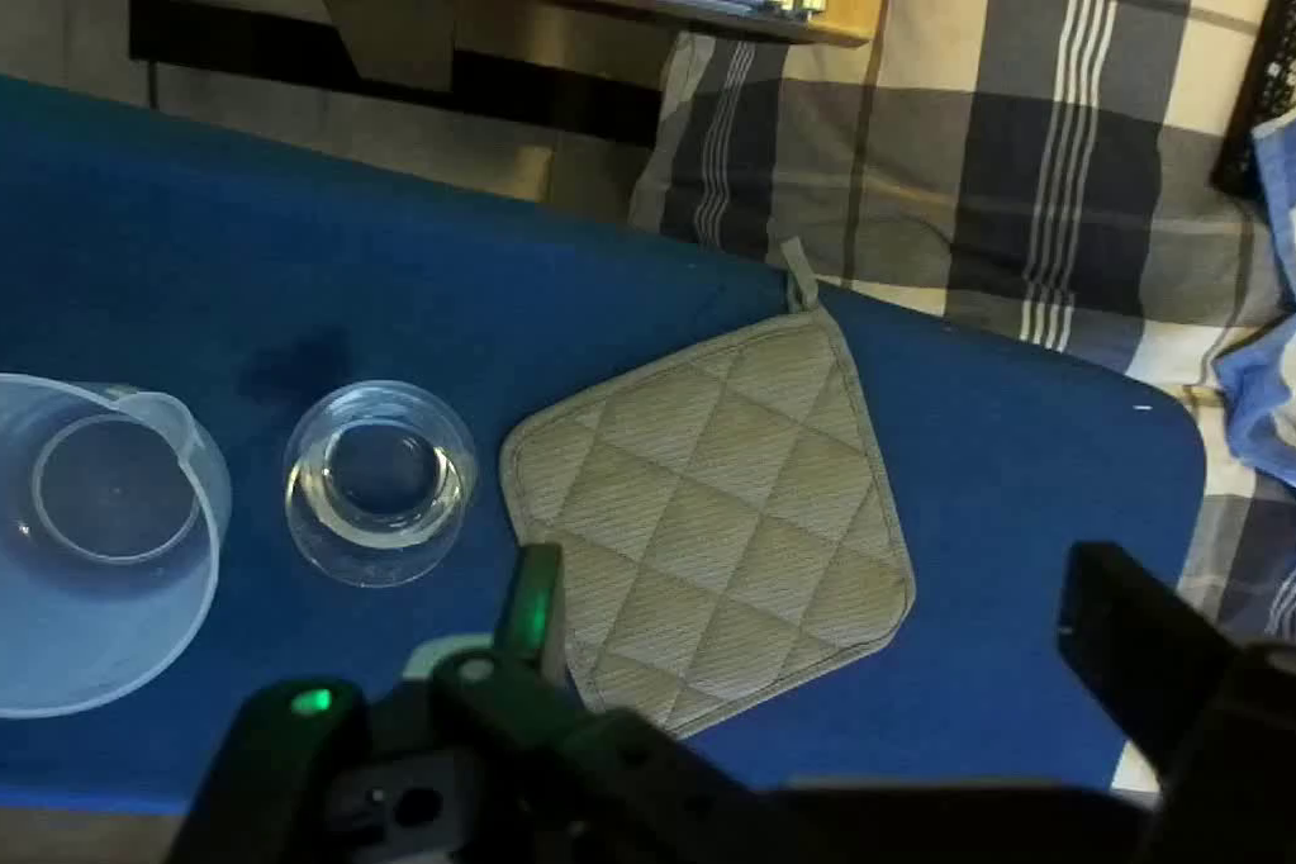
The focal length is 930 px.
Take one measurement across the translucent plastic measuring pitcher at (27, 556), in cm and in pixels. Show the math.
True size ≈ 13.3 cm
Opposite edges: (27, 378), (27, 717)
Apparent size = 717 − 378 = 339 px
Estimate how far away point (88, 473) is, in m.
0.45
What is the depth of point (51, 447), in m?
0.44
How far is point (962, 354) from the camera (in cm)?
55.0
